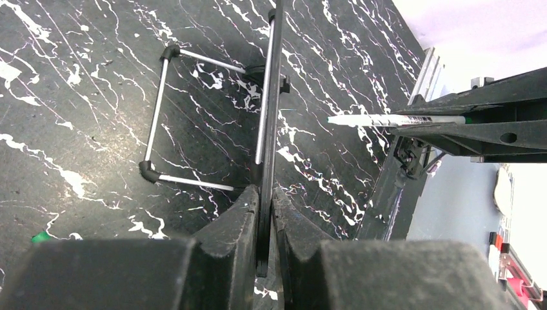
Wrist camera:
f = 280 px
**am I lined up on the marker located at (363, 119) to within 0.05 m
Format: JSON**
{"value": false}

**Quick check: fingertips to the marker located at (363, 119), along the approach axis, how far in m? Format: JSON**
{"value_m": 0.093}

